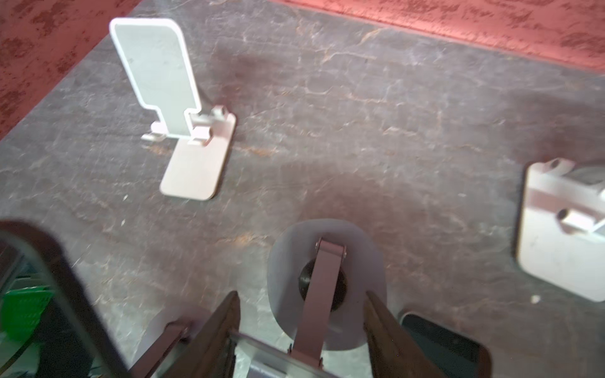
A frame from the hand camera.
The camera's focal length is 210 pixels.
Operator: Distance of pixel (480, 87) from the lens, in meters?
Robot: Around 0.268 m.
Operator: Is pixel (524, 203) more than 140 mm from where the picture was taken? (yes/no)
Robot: Yes.
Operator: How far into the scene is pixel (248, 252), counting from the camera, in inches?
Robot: Its depth is about 8.6 in.
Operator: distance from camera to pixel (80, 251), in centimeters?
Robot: I'd estimate 23.5 cm.
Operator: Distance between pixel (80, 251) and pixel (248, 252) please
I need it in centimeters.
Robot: roughly 19.0 cm
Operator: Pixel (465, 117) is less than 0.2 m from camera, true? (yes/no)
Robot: No.
